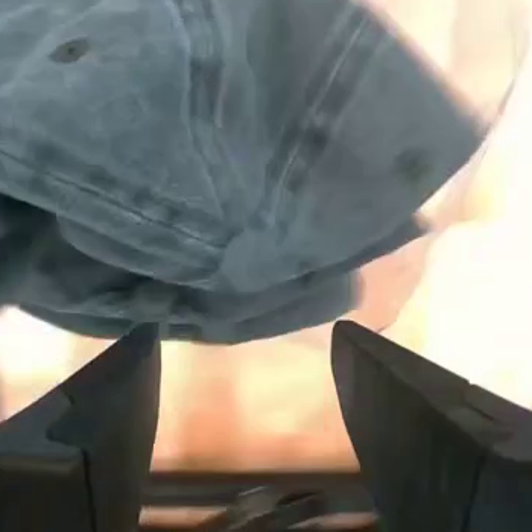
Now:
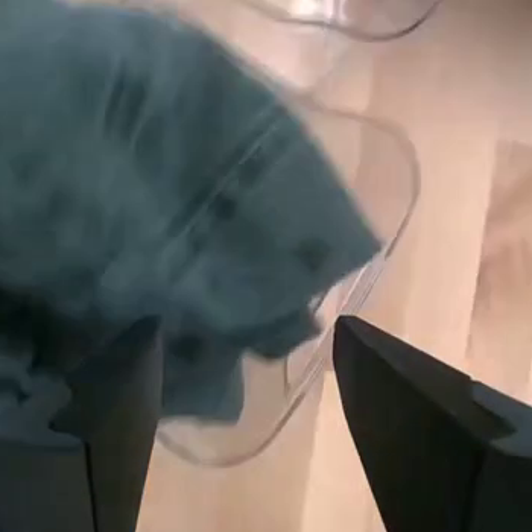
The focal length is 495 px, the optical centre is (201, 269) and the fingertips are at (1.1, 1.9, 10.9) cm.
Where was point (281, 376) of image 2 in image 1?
[398, 258]
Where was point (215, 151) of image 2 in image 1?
[295, 81]
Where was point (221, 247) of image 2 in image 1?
[319, 180]
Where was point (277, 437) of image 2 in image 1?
[398, 316]
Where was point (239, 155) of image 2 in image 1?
[321, 82]
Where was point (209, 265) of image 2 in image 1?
[312, 203]
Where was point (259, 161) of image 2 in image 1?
[344, 83]
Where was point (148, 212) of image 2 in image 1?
[246, 176]
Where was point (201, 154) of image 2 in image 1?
[281, 87]
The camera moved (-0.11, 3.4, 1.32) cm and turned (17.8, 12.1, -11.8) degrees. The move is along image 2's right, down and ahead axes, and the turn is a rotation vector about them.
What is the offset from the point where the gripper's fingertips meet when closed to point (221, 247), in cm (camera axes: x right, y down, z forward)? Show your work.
In image 1: (319, 180)
Lens distortion: small
Without the rotation = (319, 180) rotated by (-17.8, -12.1, 11.8) degrees = (212, 350)
Disparity in y = 350 - 247 = 103 px
Pixels from centre = 350 - 269 = 81 px
Depth = (focal length · move down - pixels from centre · move ahead) / disparity = (495 · 3.4 - 81 · 1.32) / 103 = (1683 - 106.92) / 103 = 1576.08 / 103 = 15.3 cm
Right of the camera = (x - centre x) · depth / focal length = (221 - 201) · 15.3 / 495 = 0.6 cm
Down from the camera = (y - centre y) · depth / focal length = (247 - 269) · 15.3 / 495 = -0.7 cm
From the fingertips = (right, down, depth) - fingertips = (0.6, -0.7, 15.3) - (1.1, 1.9, 10.9) = (-0.5, -2.6, 4.4) cm
Between the fingers? no
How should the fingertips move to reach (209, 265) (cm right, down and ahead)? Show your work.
In image 1: (312, 203)
Lens distortion: small
Without the rotation = (312, 203) rotated by (-17.8, -12.1, 11.8) degrees = (201, 371)
Disparity in y = 371 - 265 = 106 px
Pixels from centre = 371 - 269 = 102 px
Depth = (focal length · move down - pixels from centre · move ahead) / disparity = (495 · 3.4 - 102 · 1.32) / 106 = (1683 - 134.64) / 106 = 1548.36 / 106 = 14.6 cm
Right of the camera = (x - centre x) · depth / focal length = (209 - 201) · 14.6 / 495 = 0.2 cm
Down from the camera = (y - centre y) · depth / focal length = (265 - 269) · 14.6 / 495 = -0.1 cm
From the fingertips = (right, down, depth) - fingertips = (0.2, -0.1, 14.6) - (1.1, 1.9, 10.9) = (-0.9, -2.0, 3.7) cm
Between the fingers? no
